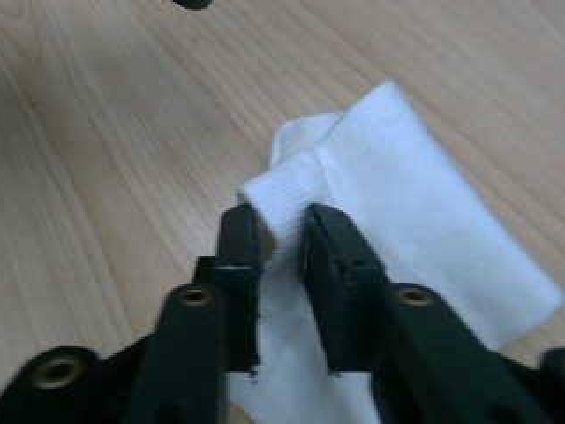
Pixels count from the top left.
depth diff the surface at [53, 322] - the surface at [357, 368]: 4 cm
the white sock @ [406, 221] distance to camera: 10 cm
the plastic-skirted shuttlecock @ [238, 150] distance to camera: not visible
